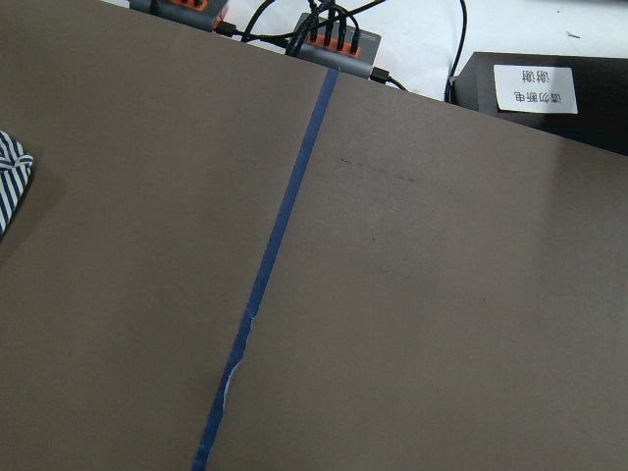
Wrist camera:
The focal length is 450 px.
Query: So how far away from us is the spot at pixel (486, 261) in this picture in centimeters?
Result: That's 37.2 centimetres.
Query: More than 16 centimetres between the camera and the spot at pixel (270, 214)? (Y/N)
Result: Y
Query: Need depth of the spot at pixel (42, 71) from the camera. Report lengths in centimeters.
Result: It's 38.4 centimetres away.
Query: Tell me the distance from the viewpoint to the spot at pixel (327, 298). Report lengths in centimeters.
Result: 35.8 centimetres, roughly.
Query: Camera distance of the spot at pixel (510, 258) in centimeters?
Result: It's roughly 37.3 centimetres from the lens.
